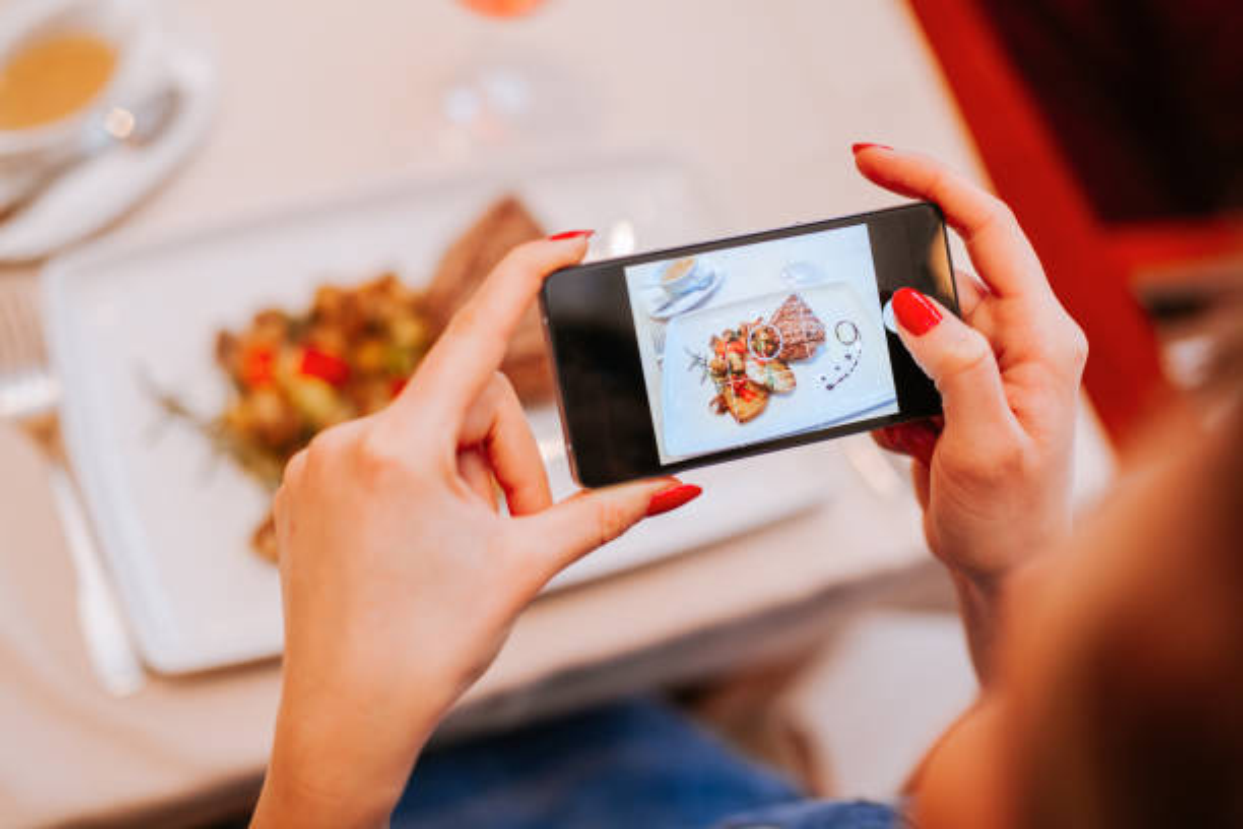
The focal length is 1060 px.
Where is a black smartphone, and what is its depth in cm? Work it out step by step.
Location: (740, 342)
Opposite edges: (561, 395), (951, 285)
Span in pixels = √((951 − 561)² + (395 − 285)²) = 405 px
Real span ≈ 13.6 cm
Depth = focal length × real span ÷ span in pixels = 1060 × 13.6 ÷ 405 = 35.6 cm
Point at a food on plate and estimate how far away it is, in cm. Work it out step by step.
Location: (356, 352)
Opposite edges: (206, 433), (543, 234)
Span in pixels = √((543 − 206)² + (433 − 234)²) = 391 px
Real span ≈ 18.1 cm
Depth = focal length × real span ÷ span in pixels = 1060 × 18.1 ÷ 391 = 49.1 cm
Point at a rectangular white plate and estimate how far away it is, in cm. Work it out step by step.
Location: (283, 263)
Opposite edges: (70, 445), (709, 232)
Span in pixels = √((709 − 70)² + (445 − 232)²) = 674 px
Real span ≈ 31.4 cm
Depth = focal length × real span ÷ span in pixels = 1060 × 31.4 ÷ 674 = 49.4 cm
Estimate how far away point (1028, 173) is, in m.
0.552
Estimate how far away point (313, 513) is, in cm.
34.1
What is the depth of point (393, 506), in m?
0.329
